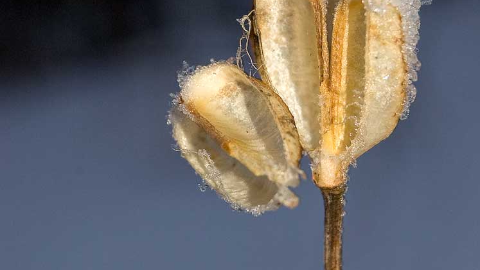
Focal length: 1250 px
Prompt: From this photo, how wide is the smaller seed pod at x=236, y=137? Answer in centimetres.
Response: About 1.2cm across.

